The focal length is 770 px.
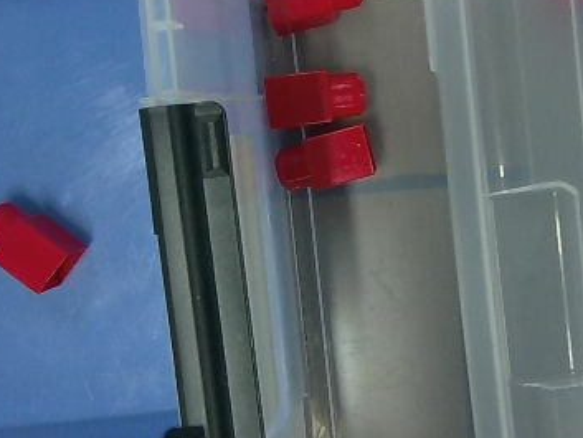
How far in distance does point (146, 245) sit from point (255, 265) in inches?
6.04

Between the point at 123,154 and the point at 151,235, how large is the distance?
0.054 m

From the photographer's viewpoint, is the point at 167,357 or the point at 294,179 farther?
the point at 167,357

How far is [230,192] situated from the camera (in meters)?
0.319

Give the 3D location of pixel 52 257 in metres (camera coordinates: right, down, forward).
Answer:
(-0.142, 0.022, 0.479)

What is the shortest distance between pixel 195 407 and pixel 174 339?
0.094 ft

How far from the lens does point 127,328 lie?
50.7 centimetres

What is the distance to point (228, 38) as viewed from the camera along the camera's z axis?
1.265 feet

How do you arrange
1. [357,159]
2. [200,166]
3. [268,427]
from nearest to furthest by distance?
[200,166], [268,427], [357,159]

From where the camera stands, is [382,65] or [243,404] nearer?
[243,404]

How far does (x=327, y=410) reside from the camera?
1.633 feet

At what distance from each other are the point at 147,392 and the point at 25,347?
0.272 ft

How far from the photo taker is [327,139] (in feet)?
1.443

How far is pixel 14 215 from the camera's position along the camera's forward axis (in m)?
0.484

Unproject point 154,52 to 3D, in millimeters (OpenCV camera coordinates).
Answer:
(-56, -68, 316)

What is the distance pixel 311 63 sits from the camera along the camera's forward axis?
0.471m

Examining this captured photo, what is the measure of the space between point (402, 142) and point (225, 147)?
18.3cm

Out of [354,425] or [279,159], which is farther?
[354,425]

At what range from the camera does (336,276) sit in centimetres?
48.7

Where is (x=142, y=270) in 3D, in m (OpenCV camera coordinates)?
(-0.093, 0.032, 0.502)

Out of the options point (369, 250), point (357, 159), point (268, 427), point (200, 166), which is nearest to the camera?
point (200, 166)

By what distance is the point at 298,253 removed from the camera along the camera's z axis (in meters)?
0.487

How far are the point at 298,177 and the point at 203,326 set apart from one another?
0.154 m
